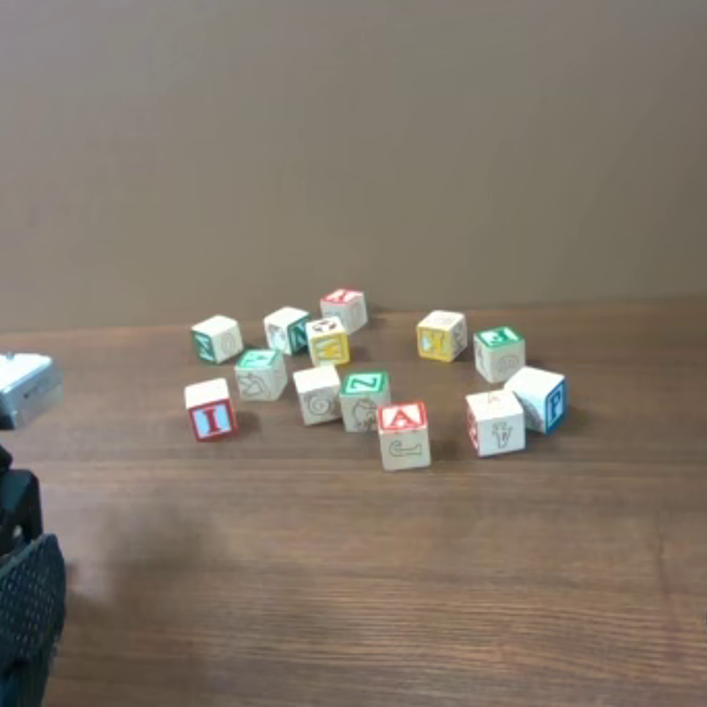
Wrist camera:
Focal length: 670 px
[request] Which half of the frame is the worse place to drop a tool that must not touch the stray cube at column 493, row 406, left or right?
[reply] Right.
[request] Moving the stray cube at column 493, row 406 which way, right or left, would make it more off-centre in the picture?
[reply] Right.
